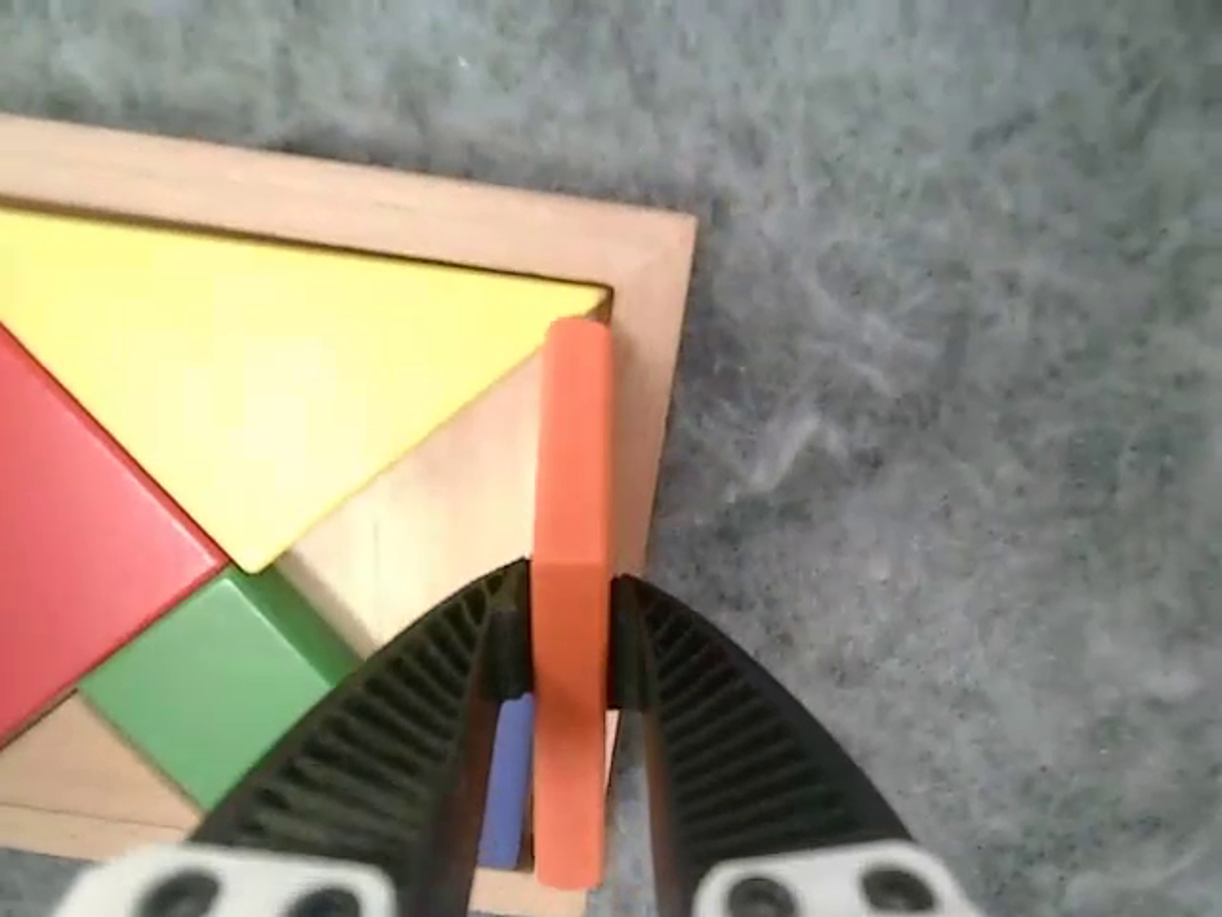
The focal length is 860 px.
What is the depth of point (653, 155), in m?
0.127
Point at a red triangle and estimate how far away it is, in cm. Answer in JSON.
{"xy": [79, 554], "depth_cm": 13.7}
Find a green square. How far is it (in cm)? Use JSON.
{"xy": [201, 681], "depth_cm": 14.4}
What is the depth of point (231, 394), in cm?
13.0
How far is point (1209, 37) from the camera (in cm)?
11.9
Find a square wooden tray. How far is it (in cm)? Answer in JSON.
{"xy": [653, 266], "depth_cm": 12.3}
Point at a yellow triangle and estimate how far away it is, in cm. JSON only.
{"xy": [270, 362], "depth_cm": 12.8}
